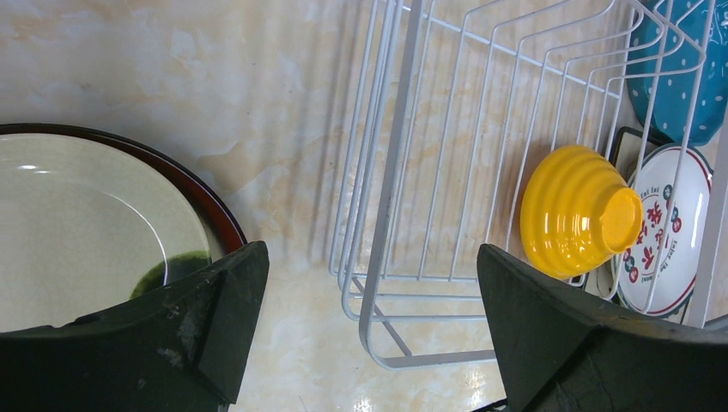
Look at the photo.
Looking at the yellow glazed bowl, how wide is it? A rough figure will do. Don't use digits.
Ten centimetres
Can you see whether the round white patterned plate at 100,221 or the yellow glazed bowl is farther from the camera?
The yellow glazed bowl
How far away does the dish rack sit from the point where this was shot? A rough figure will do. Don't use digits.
Thirty-three centimetres
